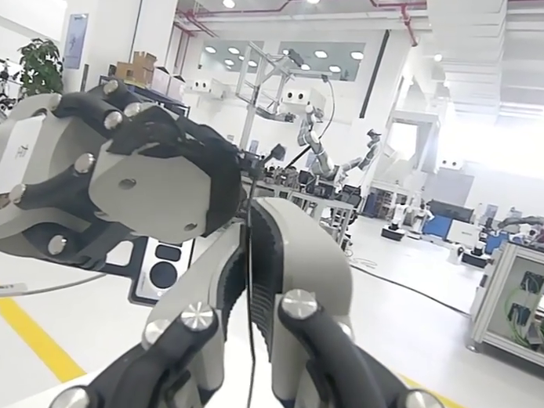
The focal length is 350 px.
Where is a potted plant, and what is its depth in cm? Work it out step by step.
Pixel: (39, 59)
Edges: (22, 67), (62, 67)
Apparent size = 62 − 22 = 40 px
Actual size ≈ 52.9 cm
Depth = focal length × actual size / apparent size = 350 × 52.9 / 40 = 462.9 cm
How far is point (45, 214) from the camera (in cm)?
13.7
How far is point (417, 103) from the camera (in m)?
6.653
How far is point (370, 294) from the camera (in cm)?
364.0
